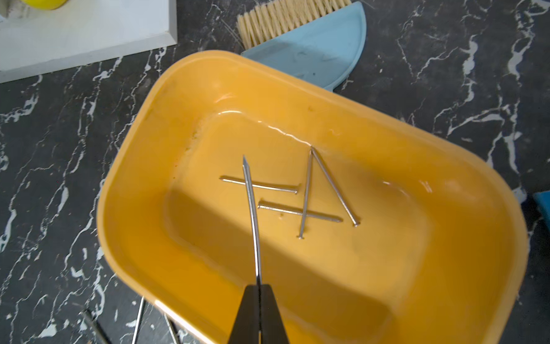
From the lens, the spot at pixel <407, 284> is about 6.8in away.
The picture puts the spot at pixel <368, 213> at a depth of 7.3in.
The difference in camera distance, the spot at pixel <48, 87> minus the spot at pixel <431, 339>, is 4.2in.
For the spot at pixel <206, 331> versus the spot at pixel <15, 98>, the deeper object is the spot at pixel <15, 98>.
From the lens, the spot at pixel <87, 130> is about 9.1in away.
